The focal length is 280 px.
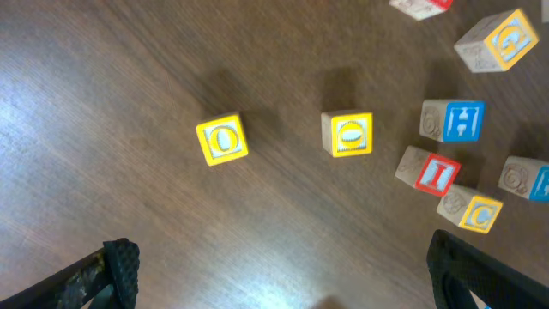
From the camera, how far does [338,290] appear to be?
0.903 ft

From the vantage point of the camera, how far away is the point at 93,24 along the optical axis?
0.659ft

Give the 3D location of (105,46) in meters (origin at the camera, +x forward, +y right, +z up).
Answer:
(0.205, -0.125, 0.081)

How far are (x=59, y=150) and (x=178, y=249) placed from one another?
126 millimetres

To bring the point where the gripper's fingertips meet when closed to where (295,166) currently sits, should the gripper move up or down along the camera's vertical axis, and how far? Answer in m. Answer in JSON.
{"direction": "up", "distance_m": 0.024}

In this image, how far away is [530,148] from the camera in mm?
256

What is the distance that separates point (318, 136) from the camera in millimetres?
236

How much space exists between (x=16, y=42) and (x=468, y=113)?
336mm

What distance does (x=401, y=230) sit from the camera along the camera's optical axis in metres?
0.265

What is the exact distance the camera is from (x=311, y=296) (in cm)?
27.4

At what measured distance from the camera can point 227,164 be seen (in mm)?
235

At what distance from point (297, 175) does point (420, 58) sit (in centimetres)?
14.1

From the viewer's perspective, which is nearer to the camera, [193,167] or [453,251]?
[453,251]

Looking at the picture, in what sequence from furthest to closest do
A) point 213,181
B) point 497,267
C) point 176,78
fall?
point 213,181, point 176,78, point 497,267

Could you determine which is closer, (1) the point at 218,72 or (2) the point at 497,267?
(2) the point at 497,267

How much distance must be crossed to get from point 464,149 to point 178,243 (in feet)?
0.889

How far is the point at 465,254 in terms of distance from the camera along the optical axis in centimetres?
7.3

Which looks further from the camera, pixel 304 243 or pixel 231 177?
pixel 304 243

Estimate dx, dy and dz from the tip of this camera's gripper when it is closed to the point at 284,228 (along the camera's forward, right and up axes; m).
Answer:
(0.158, 0.010, -0.033)

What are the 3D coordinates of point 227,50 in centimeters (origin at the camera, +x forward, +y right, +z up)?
(21.3, -3.6, 8.1)

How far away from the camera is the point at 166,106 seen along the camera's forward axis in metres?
0.219

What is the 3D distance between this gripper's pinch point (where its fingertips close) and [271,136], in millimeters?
146

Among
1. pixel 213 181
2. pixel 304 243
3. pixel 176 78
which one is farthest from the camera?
pixel 304 243

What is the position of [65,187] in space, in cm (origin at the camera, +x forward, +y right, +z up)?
(22.7, -17.2, -2.7)

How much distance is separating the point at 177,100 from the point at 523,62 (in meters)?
0.293

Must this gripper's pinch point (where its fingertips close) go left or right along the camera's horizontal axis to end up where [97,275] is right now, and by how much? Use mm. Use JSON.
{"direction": "left", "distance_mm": 46}

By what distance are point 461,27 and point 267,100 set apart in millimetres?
169
